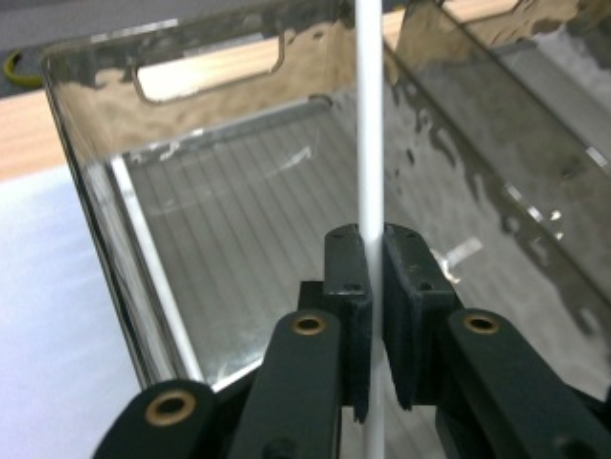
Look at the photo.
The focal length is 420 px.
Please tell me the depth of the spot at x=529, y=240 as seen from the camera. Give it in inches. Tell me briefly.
Depth: 6.4 inches.

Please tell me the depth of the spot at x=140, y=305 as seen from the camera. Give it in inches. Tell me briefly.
Depth: 7.3 inches.

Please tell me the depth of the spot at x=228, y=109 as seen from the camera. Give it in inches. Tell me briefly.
Depth: 10.6 inches.

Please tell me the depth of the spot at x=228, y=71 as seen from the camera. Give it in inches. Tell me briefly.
Depth: 9.7 inches.

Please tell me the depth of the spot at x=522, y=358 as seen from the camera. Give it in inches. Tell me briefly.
Depth: 2.3 inches.

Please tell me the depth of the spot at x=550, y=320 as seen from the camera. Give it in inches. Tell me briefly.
Depth: 6.6 inches.

